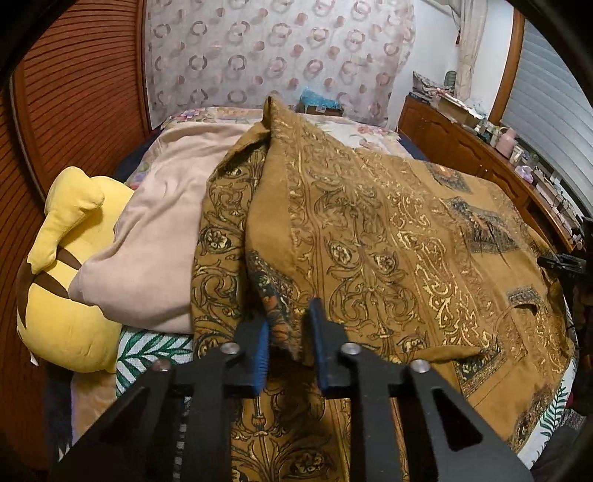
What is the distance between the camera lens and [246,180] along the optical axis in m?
0.170

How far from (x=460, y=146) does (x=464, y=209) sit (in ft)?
5.167

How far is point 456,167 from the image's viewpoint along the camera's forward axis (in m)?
1.290

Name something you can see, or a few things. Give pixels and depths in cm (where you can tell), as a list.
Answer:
- beige blanket [159,237]: 13.9 cm
- yellow plush toy [66,282]

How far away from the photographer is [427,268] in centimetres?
17.3

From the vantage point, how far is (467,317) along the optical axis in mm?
148

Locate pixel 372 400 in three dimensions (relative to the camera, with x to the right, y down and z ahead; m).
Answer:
(0.023, 0.043, 0.052)

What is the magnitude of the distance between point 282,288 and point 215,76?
6.391 feet

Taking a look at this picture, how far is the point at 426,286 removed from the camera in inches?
6.38

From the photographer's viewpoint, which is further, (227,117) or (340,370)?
(227,117)

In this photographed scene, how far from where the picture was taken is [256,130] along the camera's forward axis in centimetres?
19.1

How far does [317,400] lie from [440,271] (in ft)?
0.502

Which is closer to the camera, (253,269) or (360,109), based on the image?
(253,269)

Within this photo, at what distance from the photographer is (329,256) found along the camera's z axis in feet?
0.485

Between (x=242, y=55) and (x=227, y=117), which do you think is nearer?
(x=227, y=117)

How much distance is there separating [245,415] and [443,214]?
26.6 cm

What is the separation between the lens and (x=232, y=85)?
1.439m

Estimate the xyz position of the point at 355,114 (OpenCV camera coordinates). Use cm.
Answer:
(57.8, -121.7, 174.3)
